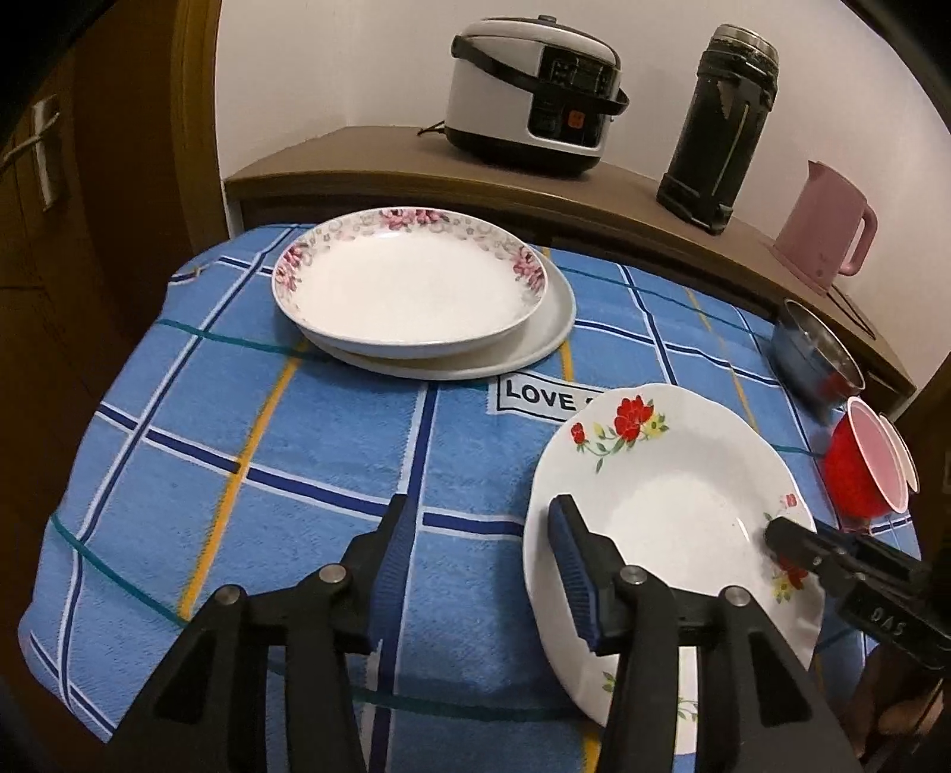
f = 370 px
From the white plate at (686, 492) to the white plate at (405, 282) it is 219 mm.
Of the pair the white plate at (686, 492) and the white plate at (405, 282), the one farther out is the white plate at (405, 282).
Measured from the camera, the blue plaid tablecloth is 146 mm away.
